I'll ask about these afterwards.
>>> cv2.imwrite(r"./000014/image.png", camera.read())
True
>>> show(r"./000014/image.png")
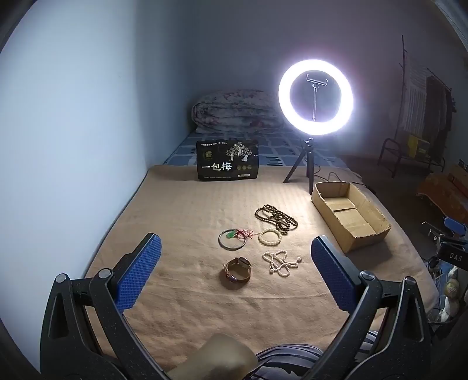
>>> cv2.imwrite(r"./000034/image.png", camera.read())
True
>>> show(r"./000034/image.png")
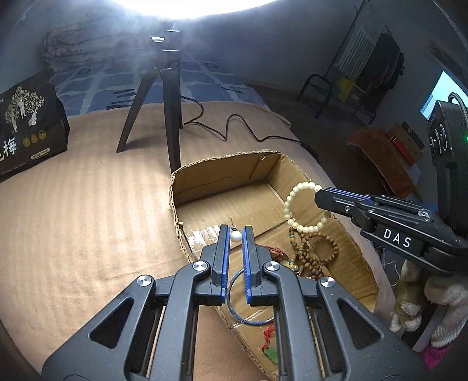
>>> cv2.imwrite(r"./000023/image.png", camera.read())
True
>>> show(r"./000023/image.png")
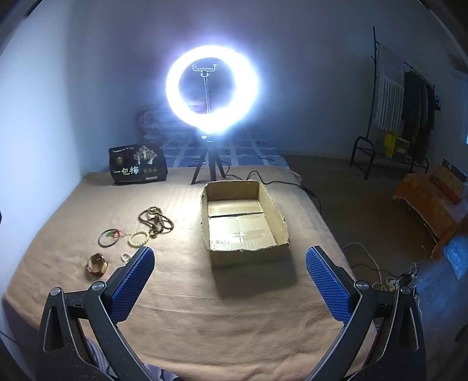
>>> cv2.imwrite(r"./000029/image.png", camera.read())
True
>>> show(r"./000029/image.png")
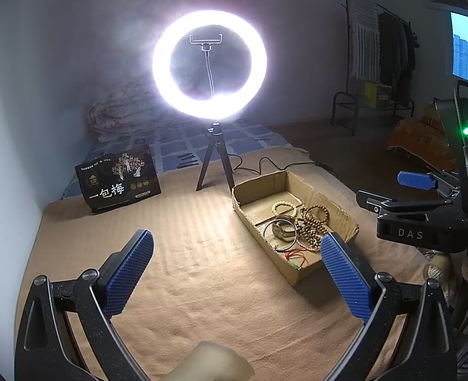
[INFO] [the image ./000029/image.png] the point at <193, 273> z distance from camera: 36.7cm
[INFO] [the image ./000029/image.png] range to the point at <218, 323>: 28.2cm
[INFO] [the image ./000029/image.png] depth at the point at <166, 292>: 33.0cm
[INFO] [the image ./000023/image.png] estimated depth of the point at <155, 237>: 41.8cm
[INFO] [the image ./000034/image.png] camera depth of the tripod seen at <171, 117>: 20.3cm
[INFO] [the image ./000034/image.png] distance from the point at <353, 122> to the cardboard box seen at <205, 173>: 269.9cm
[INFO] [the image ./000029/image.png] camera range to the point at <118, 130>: 103.6cm
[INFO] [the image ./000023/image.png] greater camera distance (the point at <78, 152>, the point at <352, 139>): the point at <352, 139>
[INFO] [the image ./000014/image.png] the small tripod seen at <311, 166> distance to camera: 61.3cm
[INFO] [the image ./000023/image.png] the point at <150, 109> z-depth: 112.0cm
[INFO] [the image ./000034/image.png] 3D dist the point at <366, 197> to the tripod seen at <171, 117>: 22.9cm
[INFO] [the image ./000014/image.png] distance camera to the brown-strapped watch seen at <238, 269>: 36.5cm
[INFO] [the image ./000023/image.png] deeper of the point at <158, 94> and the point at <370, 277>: the point at <158, 94>
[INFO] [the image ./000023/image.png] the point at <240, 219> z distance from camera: 48.0cm
